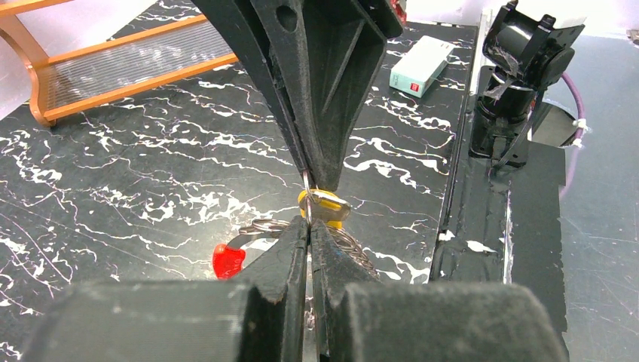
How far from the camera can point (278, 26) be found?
120 mm

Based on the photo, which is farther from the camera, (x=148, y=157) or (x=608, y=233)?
(x=148, y=157)

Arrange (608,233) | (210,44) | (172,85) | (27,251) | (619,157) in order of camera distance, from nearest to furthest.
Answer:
(608,233) → (27,251) → (619,157) → (172,85) → (210,44)

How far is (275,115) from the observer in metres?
0.147

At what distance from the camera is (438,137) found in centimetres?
45.2

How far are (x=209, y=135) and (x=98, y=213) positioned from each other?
17.8cm

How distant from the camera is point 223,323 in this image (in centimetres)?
3.1

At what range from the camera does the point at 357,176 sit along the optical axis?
1.381 ft

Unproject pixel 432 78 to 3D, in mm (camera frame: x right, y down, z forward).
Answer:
(183, -163, 501)

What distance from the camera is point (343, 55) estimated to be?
0.477 ft

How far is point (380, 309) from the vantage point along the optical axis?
0.031 metres

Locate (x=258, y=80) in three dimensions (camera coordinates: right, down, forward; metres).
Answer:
(-0.024, -0.045, 0.142)

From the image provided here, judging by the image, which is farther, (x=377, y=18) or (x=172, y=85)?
(x=172, y=85)

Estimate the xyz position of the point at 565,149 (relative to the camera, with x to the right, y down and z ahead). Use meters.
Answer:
(0.333, -0.046, 0.425)

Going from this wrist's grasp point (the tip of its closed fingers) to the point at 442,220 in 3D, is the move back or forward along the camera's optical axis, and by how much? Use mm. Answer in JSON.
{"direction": "forward", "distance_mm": 231}

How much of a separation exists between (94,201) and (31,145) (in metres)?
0.183

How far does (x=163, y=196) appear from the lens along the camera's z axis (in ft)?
1.379

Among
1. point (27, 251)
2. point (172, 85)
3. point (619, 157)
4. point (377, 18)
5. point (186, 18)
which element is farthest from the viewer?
point (186, 18)

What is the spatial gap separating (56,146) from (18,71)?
193 mm

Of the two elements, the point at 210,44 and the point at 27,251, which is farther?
the point at 210,44

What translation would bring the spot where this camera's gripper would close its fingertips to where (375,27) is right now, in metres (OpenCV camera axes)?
(0.031, -0.091, 0.001)

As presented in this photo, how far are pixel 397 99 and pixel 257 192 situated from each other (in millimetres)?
261

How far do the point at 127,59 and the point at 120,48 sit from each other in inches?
2.19

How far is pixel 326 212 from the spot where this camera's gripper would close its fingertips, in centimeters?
1.5

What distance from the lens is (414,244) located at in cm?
36.1

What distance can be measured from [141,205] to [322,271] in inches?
15.74

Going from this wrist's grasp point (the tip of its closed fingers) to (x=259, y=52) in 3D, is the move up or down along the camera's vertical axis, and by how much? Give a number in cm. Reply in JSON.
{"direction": "up", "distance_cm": 7.2}
